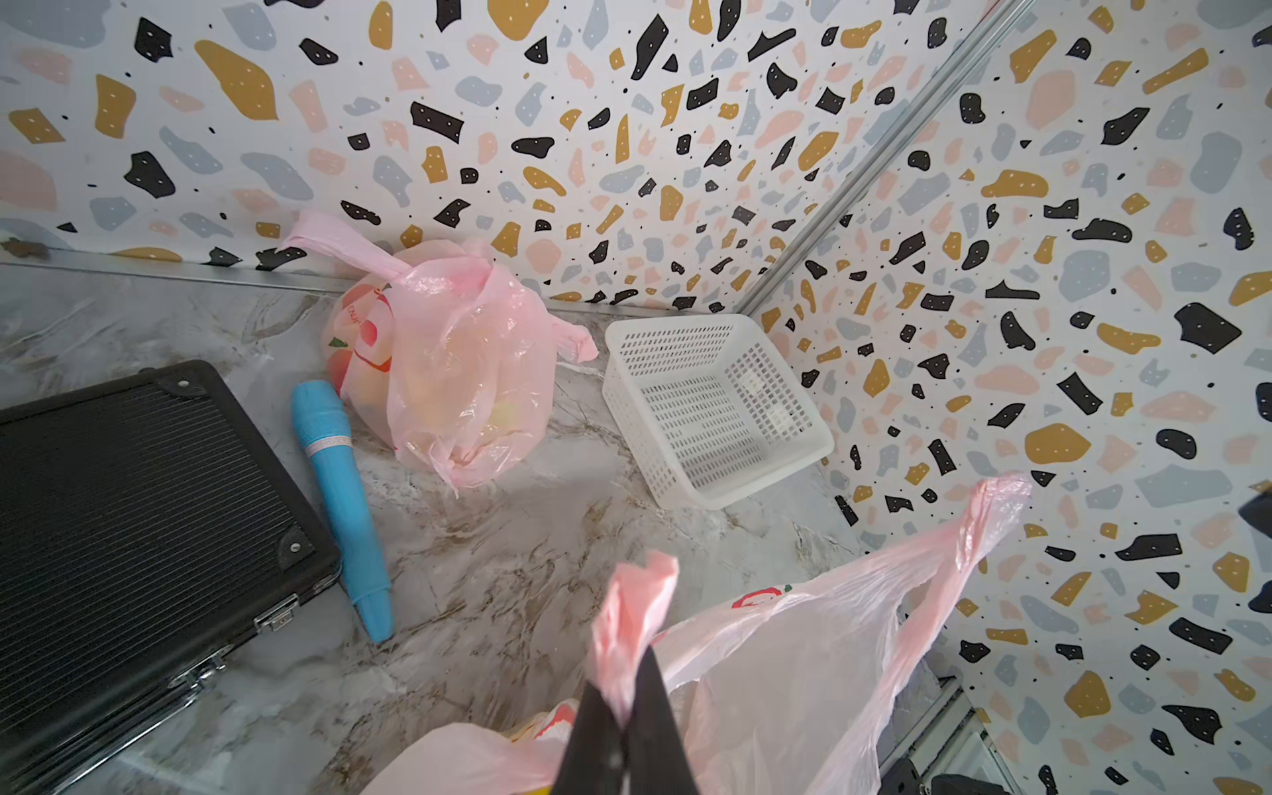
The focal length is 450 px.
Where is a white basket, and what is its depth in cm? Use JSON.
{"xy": [715, 406], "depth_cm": 76.9}
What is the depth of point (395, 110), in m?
0.436
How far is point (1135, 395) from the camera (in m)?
0.561
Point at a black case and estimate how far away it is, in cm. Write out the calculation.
Location: (138, 523)
Edge pixels: (112, 381), (197, 696)
Apparent size = √((197 − 112)² + (696 − 381)²) = 326 px
Actual size ≈ 22.4 cm
Depth = focal length × actual size / apparent size = 450 × 22.4 / 326 = 30.9 cm
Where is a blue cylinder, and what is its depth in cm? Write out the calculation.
Location: (340, 495)
Edge pixels: (307, 381), (390, 638)
Apparent size = √((390 − 307)² + (638 − 381)²) = 270 px
Actual size ≈ 23.5 cm
Depth = focal length × actual size / apparent size = 450 × 23.5 / 270 = 39.2 cm
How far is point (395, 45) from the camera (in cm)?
39.4
